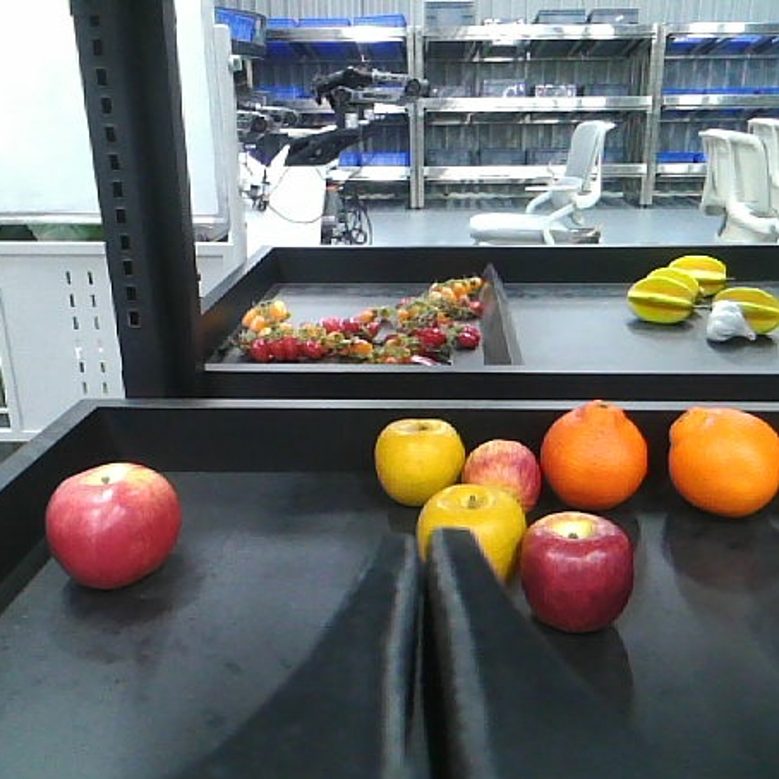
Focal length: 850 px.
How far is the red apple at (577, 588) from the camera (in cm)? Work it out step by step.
True span ≈ 8.3 cm
Opposite edges: (577, 512), (577, 632)
Apparent span = 632 - 512 = 120 px
Distance from the camera = focal length · true span / apparent span = 850 · 8.3 / 120 = 58.8 cm
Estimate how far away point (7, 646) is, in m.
0.576
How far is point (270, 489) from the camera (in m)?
0.808
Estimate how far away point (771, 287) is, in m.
1.532
